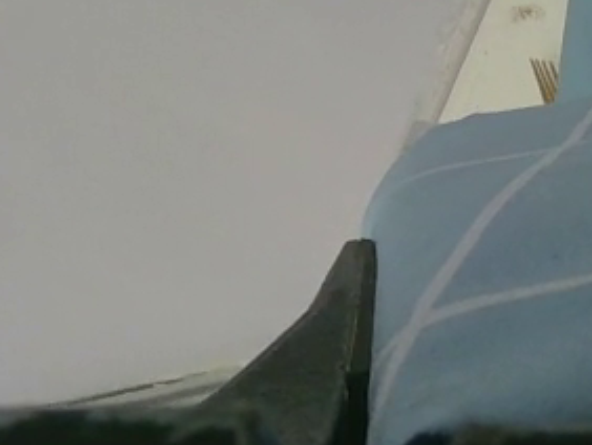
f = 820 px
Estimate the camera's range to the spot at (x=284, y=47). Measure in cm. Return JSON.
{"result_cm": 50.2}

For this photo, is the spot at (x=399, y=122) or the spot at (x=383, y=315) closer to the camera? Return JSON.
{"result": "spot at (x=383, y=315)"}

What's the camera's distance to the spot at (x=171, y=372) (cm)? Return JSON.
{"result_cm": 80.9}

How far do you reckon the spot at (x=148, y=322) is from the spot at (x=299, y=280) (cm)? Return JSON.
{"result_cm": 13.3}

Depth of the spot at (x=299, y=280) from the viewer (cm)? Return JSON.
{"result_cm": 74.6}

